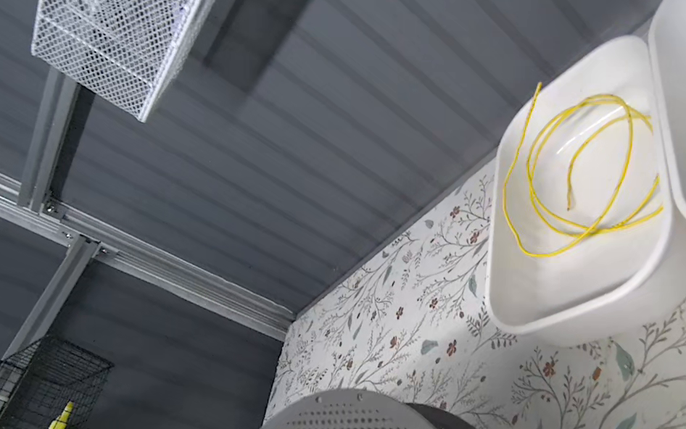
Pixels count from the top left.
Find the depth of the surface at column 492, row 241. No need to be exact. 43 cm
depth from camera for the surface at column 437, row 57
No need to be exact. 60 cm
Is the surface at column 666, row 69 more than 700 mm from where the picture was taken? Nope
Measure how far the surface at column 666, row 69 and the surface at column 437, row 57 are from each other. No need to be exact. 29 cm
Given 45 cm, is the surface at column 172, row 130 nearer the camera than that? Nope
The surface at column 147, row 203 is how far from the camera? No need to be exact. 90 cm
